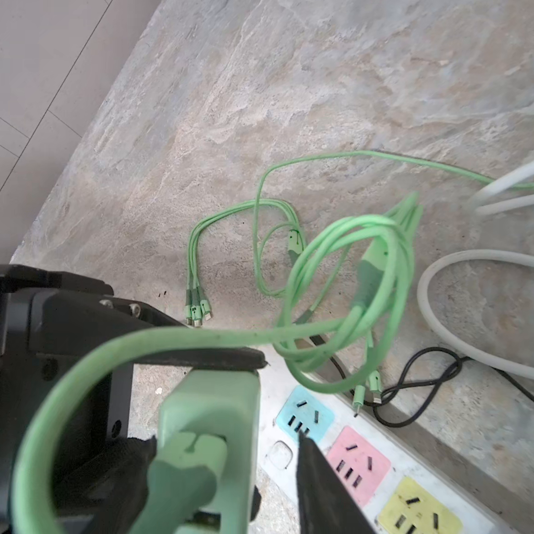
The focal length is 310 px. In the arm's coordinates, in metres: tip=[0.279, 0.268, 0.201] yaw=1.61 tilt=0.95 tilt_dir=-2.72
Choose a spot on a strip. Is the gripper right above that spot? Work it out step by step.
Strip: pixel (359, 462)
Going straight down, the gripper lands at: (224, 458)
Offset right in the image ≈ 0.020 m
Offset up in the image ≈ -0.017 m
Image right, in the arm's axes = (cos(yaw), sin(yaw)) = (cos(1.61), sin(1.61)) = (-0.039, 0.999)
Image up, in the arm's axes = (-sin(yaw), cos(yaw)) = (-0.999, -0.039)
Move = offset right × image right + offset up × image up = 0.020 × (-0.039, 0.999) + (-0.017) × (-0.999, -0.039) = (0.016, 0.021) m
Goal = tip + move = (0.279, 0.268) + (0.016, 0.021) = (0.295, 0.289) m
Distance to move = √(0.016² + 0.021²) = 0.026 m
Lined up (within 0.02 m)? 0.026 ≥ 0.02, so no
